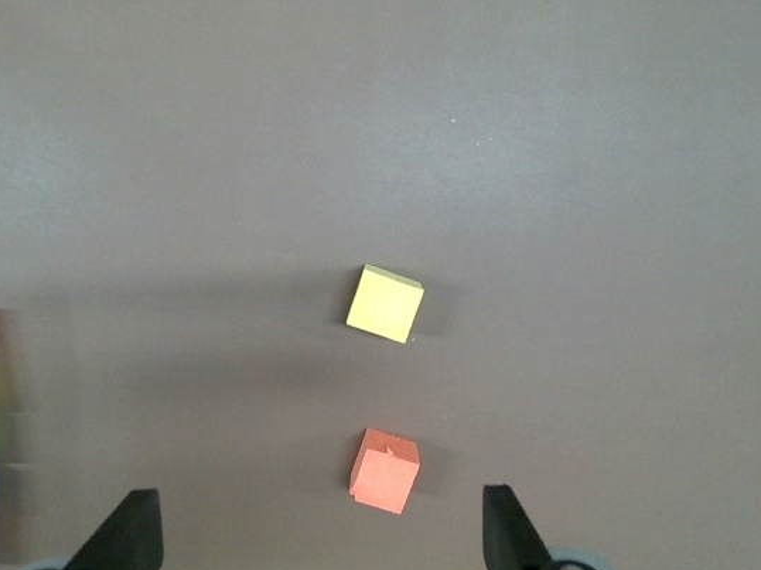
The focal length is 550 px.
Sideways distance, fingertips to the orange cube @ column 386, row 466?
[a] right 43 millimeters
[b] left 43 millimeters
a
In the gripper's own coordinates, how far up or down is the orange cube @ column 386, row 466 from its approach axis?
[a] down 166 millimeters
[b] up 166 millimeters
a
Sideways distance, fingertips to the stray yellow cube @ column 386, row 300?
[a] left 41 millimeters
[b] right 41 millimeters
b
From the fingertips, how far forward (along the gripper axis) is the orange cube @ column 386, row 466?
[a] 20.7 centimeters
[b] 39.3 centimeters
b
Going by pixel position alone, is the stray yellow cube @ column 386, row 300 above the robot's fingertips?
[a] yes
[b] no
a
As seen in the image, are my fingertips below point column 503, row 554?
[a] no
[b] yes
a
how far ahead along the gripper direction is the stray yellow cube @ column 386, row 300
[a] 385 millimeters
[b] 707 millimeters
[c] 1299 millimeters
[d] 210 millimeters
a
